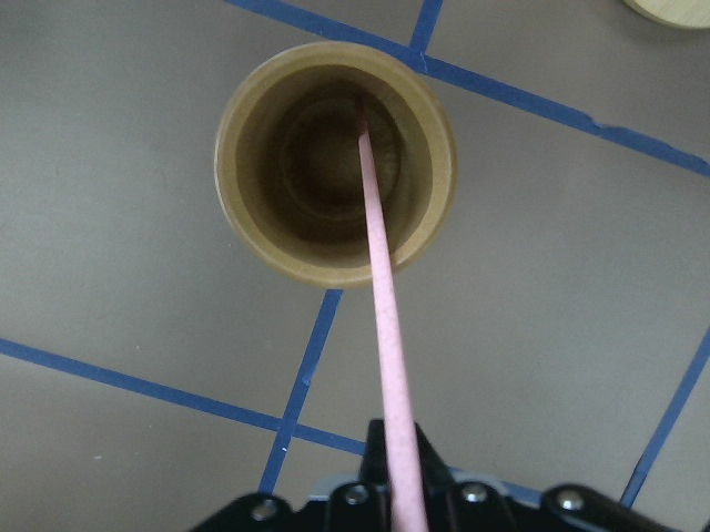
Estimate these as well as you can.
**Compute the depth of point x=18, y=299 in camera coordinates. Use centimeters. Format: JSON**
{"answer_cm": 31.3}

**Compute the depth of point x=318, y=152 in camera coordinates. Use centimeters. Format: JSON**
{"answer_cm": 29.0}

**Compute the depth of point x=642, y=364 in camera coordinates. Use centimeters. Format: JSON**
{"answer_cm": 33.2}

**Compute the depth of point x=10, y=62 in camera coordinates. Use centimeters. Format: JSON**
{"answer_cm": 28.2}

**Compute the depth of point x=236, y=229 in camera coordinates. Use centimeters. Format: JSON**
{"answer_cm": 18.1}

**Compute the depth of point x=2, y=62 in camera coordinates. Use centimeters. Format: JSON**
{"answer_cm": 28.2}

